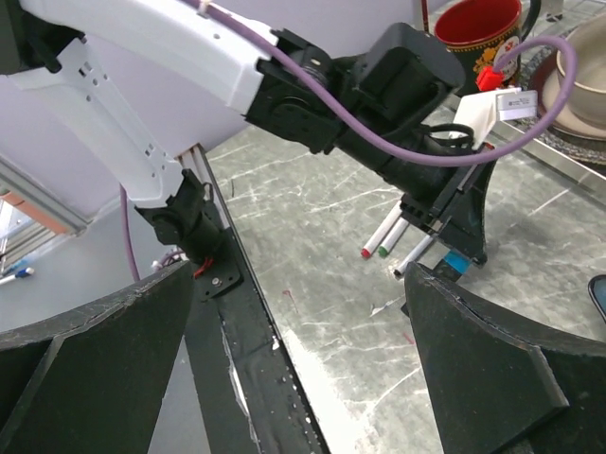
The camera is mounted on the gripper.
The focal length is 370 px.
How far does the TCP still need to travel forward to reach the level of the marker @ (x=392, y=218)? Around 24.9 centimetres to go.
So is the marker @ (x=392, y=218) left of the fingers, or right of them? The marker @ (x=392, y=218)? right.
